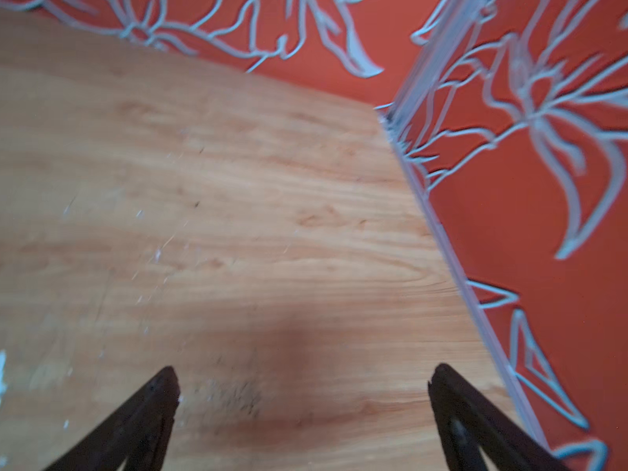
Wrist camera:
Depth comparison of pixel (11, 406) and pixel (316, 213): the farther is pixel (316, 213).
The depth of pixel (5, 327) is 15.5 centimetres.
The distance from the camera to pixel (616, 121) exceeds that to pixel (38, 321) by 9.2 centimetres.
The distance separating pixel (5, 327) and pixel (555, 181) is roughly 48.5 centimetres.
